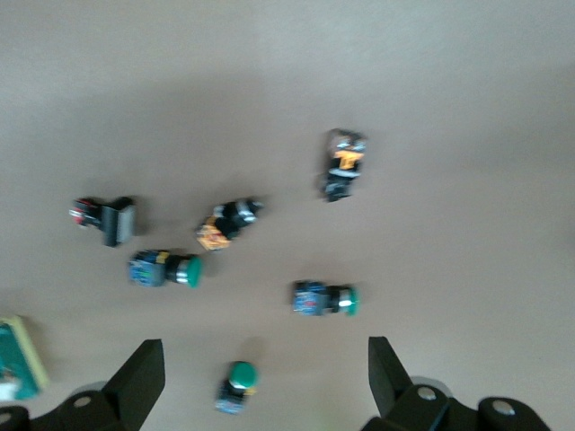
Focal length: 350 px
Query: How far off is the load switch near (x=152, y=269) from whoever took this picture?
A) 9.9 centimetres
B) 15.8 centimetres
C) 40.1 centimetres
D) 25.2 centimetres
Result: C
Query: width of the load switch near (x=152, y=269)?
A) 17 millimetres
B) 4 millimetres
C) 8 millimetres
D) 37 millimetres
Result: D
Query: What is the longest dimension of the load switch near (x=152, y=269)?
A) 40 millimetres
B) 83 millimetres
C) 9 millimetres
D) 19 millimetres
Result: B
